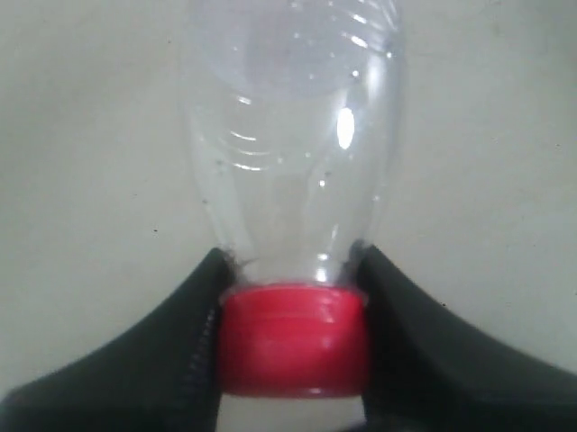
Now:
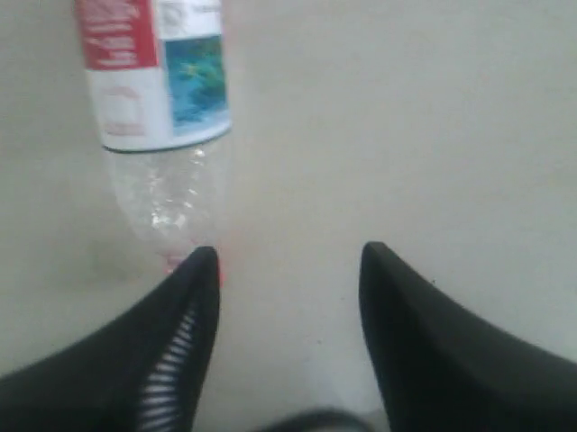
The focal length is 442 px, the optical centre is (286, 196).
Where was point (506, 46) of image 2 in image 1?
[444, 112]
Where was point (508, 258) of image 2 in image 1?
[499, 281]
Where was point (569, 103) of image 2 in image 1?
[508, 146]
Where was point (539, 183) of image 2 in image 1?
[504, 212]
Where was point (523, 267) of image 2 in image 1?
[514, 287]
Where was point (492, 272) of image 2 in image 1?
[489, 295]
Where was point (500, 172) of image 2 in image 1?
[469, 209]
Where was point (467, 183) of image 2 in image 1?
[444, 222]
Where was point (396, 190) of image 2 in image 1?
[388, 237]
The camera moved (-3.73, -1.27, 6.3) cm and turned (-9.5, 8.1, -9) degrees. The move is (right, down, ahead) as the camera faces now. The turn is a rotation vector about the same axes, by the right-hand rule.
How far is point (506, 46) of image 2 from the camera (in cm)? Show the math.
Match in image 1: (444, 112)
Lens distortion: small
Without the rotation = (444, 112) rotated by (9.5, -8.1, 9) degrees = (398, 60)
Shift in x = 398 - 506 = -108 px
Pixels from centre = 398 - 286 = 112 px
Depth = (focal length * move right - pixels from centre * move ahead) / shift = (442 * (-3.73) - 112 * 6.3) / (-108) = (-1648.66 - 705.6) / (-108) = -2354.26 / (-108) = 21.8 cm
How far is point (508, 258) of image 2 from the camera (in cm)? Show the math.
Match in image 1: (499, 281)
Lens distortion: small
Without the rotation = (499, 281) rotated by (9.5, -8.1, 9) degrees = (414, 229)
Shift in x = 414 - 508 = -94 px
Pixels from centre = 414 - 286 = 128 px
Depth = (focal length * move right - pixels from centre * move ahead) / shift = (442 * (-3.73) - 128 * 6.3) / (-94) = (-1648.66 - 806.4) / (-94) = -2455.06 / (-94) = 26.1 cm
